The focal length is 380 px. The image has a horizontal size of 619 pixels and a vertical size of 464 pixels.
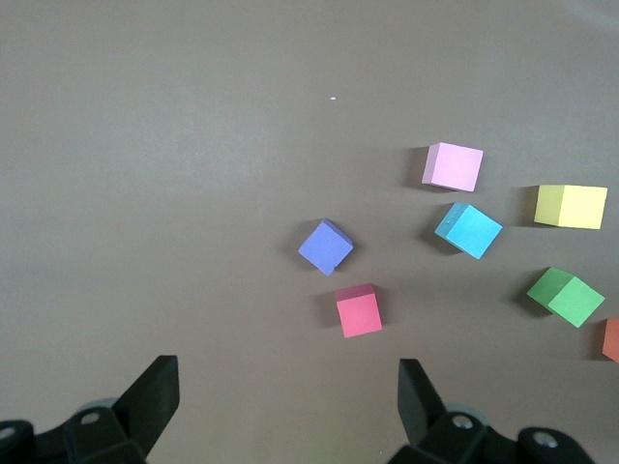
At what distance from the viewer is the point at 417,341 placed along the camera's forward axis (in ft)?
2.089

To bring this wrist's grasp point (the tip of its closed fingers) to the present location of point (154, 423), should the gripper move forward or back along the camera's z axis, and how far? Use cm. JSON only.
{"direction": "back", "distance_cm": 3.5}

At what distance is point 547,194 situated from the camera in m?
0.570

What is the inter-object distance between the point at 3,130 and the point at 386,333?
71.8 cm

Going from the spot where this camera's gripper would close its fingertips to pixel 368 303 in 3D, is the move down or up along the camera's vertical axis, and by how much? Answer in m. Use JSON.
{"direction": "down", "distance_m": 0.039}

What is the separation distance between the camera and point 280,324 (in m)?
0.641

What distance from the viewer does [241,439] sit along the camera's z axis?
67.3cm

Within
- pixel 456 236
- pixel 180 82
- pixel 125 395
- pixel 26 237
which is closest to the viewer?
pixel 125 395

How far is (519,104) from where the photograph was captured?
0.579 meters

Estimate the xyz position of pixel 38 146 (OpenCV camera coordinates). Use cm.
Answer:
(-45.3, -14.8, 61.3)

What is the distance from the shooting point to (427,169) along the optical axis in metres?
0.586

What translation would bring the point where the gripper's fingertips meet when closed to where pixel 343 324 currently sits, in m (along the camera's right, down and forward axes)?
(0.058, 0.073, 0.411)

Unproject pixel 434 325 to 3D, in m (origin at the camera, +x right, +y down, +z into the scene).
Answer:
(0.206, 0.151, 0.632)

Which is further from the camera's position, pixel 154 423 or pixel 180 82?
pixel 180 82

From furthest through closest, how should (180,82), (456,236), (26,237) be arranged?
(26,237)
(180,82)
(456,236)

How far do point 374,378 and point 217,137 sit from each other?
48.4cm

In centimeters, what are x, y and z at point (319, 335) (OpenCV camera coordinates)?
(1.2, 17.1, 64.1)

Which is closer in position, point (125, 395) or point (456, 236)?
point (125, 395)

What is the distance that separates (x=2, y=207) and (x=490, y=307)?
33.10 inches

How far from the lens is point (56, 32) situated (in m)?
0.588

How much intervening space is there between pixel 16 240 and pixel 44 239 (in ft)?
0.157

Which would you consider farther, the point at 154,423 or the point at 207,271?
the point at 207,271

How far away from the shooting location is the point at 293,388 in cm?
65.6

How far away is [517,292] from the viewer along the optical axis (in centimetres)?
62.0

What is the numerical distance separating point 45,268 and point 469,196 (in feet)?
2.375

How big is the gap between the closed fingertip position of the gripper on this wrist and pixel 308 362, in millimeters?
509

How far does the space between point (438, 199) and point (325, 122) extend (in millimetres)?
220
